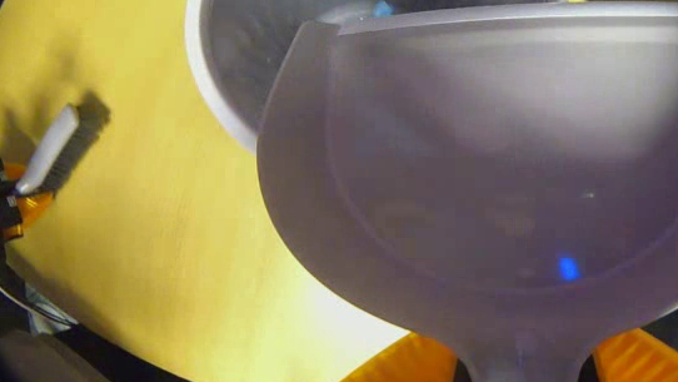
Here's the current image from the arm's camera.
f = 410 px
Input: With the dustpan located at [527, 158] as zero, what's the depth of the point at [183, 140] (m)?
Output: About 0.302 metres
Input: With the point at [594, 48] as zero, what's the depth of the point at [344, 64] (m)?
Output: About 0.057 metres
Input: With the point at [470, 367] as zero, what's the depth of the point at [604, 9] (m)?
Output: About 0.023 metres
